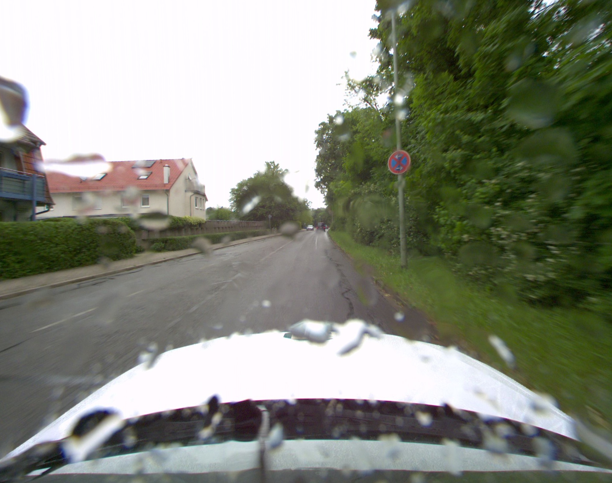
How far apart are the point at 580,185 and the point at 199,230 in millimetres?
24131

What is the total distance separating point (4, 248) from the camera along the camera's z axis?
914cm

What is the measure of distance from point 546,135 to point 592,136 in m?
1.40

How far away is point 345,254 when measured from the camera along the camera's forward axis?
13787 millimetres

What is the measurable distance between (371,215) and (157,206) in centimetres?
2639

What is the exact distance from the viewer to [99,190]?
98.1 feet

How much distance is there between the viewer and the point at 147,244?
18.7m

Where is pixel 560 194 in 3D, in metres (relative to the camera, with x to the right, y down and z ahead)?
(3.25, -0.60, 3.74)

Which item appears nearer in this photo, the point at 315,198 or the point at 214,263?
the point at 214,263

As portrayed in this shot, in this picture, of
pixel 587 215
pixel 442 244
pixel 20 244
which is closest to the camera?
pixel 587 215

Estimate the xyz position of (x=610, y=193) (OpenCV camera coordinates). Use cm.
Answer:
(302, -47, 291)

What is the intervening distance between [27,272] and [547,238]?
1386 centimetres

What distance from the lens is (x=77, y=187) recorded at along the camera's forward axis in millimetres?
30499

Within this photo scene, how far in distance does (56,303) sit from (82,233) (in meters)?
7.26

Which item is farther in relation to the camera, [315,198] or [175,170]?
[315,198]

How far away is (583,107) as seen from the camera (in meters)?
2.85

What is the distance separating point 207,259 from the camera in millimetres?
13315

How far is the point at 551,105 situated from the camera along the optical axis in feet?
9.23

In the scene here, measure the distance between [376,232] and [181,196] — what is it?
2724 centimetres

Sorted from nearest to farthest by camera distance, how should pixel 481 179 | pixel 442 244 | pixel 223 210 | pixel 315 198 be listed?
1. pixel 481 179
2. pixel 442 244
3. pixel 315 198
4. pixel 223 210

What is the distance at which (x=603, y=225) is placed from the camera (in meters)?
3.32

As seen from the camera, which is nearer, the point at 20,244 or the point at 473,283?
the point at 473,283

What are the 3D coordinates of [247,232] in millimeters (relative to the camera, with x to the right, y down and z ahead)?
(-6962, -1179, 34318)
